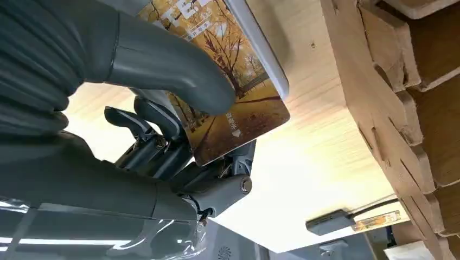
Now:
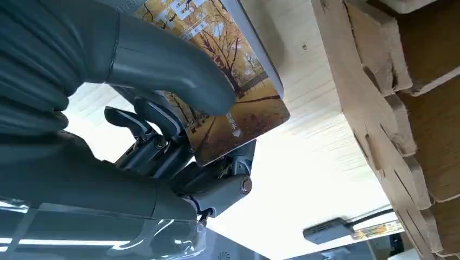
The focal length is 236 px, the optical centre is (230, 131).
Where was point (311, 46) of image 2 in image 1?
[318, 44]
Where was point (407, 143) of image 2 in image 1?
[415, 133]
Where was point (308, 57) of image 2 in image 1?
[315, 55]
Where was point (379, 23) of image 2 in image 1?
[392, 27]
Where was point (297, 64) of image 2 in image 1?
[305, 62]
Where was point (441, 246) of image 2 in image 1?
[443, 227]
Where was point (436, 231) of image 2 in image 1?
[439, 213]
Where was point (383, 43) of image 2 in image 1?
[396, 45]
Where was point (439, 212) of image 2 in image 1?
[442, 196]
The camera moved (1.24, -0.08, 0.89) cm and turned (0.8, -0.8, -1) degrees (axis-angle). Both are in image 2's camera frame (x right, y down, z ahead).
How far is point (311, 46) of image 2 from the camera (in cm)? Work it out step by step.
Same point in image 1: (318, 44)
Lens distortion: small
Corrected for the turn = (318, 44) rotated by (-0.8, 0.8, 1) degrees = (323, 49)
Shift in x = 323 − 311 = 12 px
Pixels from centre = 323 − 230 = 93 px
Depth = (focal length × move right − pixels from centre × move ahead) ÷ shift = (236 × 1.24 − 93 × 0.89) ÷ 12 = (292.64 − 82.77) ÷ 12 = 209.87 ÷ 12 = 17.5 cm
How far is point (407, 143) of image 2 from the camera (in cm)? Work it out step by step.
Same point in image 1: (415, 133)
Lens distortion: small
Corrected for the turn = (415, 133) rotated by (-0.8, 0.8, 1) degrees = (420, 140)
Shift in x = 420 − 407 = 13 px
Pixels from centre = 420 − 230 = 190 px
Depth = (focal length × move right − pixels from centre × move ahead) ÷ shift = (236 × 1.24 − 190 × 0.89) ÷ 13 = (292.64 − 169.1) ÷ 13 = 123.54 ÷ 13 = 9.5 cm
